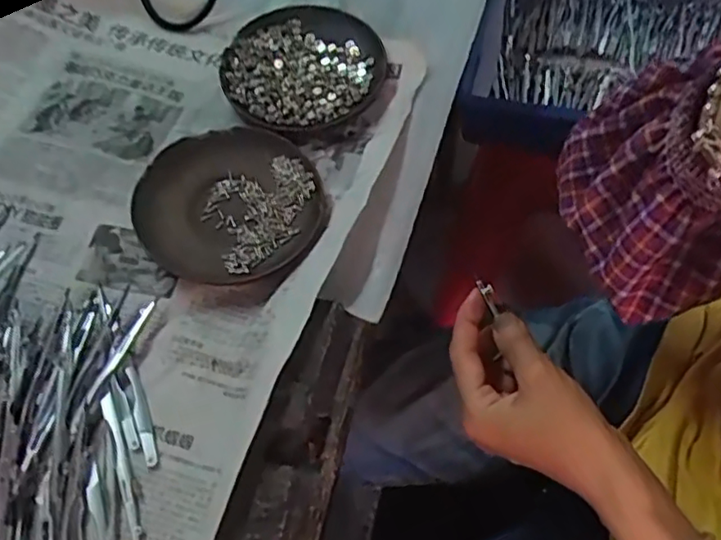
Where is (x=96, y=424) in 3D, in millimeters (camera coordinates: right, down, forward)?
(-147, 86, 364)

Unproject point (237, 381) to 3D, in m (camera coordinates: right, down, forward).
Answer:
(-0.070, 0.064, 0.370)

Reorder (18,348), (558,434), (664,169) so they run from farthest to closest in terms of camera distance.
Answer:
(18,348)
(558,434)
(664,169)

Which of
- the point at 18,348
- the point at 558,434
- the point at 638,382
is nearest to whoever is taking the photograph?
the point at 558,434

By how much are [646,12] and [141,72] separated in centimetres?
55.7

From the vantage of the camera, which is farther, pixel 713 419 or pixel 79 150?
pixel 79 150

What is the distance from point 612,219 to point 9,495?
337mm

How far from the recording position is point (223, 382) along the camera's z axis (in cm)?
37.1

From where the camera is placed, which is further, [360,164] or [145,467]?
[360,164]

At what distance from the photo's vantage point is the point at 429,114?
46.6 cm

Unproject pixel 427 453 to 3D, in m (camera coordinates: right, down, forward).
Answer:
(0.048, 0.131, 0.452)

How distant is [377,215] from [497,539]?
24.8cm

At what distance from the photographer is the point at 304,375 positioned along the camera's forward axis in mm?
357

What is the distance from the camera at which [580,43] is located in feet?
2.292

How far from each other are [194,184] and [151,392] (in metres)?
0.131

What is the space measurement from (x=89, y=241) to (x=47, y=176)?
6.1cm

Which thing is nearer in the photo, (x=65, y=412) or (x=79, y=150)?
(x=65, y=412)

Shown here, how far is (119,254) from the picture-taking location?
1.331ft

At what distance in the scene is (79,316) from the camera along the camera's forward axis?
385 millimetres

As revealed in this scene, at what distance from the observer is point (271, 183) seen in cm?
42.6

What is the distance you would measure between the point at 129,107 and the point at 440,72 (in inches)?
8.84

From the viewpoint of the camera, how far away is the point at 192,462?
1.157ft

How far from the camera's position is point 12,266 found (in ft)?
1.305
